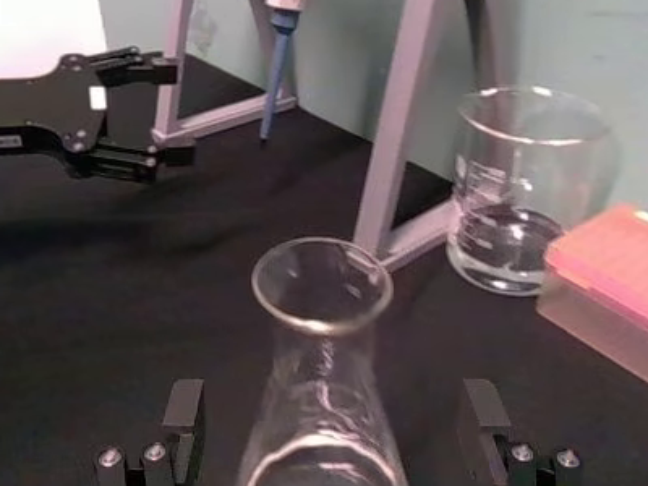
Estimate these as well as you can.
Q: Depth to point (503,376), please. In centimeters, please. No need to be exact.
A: 38
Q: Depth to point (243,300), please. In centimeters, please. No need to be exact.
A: 43
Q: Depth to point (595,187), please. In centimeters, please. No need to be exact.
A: 46
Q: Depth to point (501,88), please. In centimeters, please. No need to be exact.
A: 44
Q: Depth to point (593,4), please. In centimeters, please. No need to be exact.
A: 41
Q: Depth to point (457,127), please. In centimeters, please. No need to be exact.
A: 54
